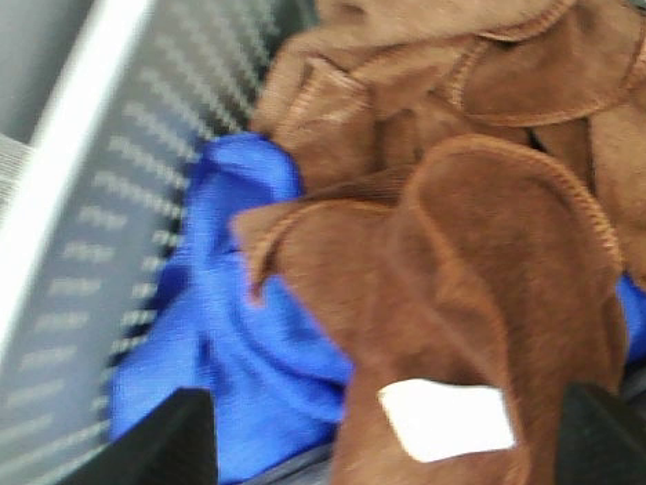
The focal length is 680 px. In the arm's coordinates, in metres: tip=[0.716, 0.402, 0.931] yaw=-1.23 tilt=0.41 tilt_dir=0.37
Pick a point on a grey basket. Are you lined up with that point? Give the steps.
Grey basket: at (152, 163)
Spot straight below the gripper: (380, 378)
Error right in the picture ≈ -0.072 m
Error up in the picture ≈ 0.064 m
Picture right, in the arm's axes = (cos(yaw), sin(yaw)) = (cos(-1.23), sin(-1.23)) = (0.334, -0.942)
Picture up, in the arm's axes = (-sin(yaw), cos(yaw)) = (0.942, 0.334)
Move = error right × picture right + error up × picture up = -0.072 × (0.334, -0.942) + 0.064 × (0.942, 0.334) = (0.036, 0.089) m
Target = tip + move = (0.716, 0.402) + (0.036, 0.089) = (0.752, 0.491) m
Length of the move = √(0.036² + 0.089²) = 0.096 m
Lined up (within 0.02 m)? 0.096 ≥ 0.02, so no
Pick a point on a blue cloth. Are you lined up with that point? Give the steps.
Blue cloth: at (221, 355)
Spot straight below the gripper: (380, 378)
Error right in the picture ≈ -0.055 m
Error up in the picture ≈ 0.000 m
Picture right, in the arm's axes = (cos(yaw), sin(yaw)) = (cos(-1.23), sin(-1.23)) = (0.334, -0.942)
Picture up, in the arm's axes = (-sin(yaw), cos(yaw)) = (0.942, 0.334)
Move = error right × picture right + error up × picture up = -0.055 × (0.334, -0.942) + 0.000 × (0.942, 0.334) = (-0.018, 0.052) m
Target = tip + move = (0.716, 0.402) + (-0.018, 0.052) = (0.698, 0.454) m
Length of the move = √((-0.018)² + 0.052²) = 0.055 m
Lined up (within 0.02 m)? 0.055 ≥ 0.02, so no
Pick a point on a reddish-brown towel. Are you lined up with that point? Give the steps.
Reddish-brown towel: at (498, 231)
Spot straight below the gripper: (380, 378)
Error right in the picture ≈ 0.038 m
Error up in the picture ≈ 0.045 m
Picture right, in the arm's axes = (cos(yaw), sin(yaw)) = (cos(-1.23), sin(-1.23)) = (0.334, -0.942)
Picture up, in the arm's axes = (-sin(yaw), cos(yaw)) = (0.942, 0.334)
Move = error right × picture right + error up × picture up = 0.038 × (0.334, -0.942) + 0.045 × (0.942, 0.334) = (0.055, -0.021) m
Target = tip + move = (0.716, 0.402) + (0.055, -0.021) = (0.771, 0.381) m
Length of the move = √(0.055² + (-0.021)²) = 0.059 m
Lined up (within 0.02 m)? 0.059 ≥ 0.02, so no
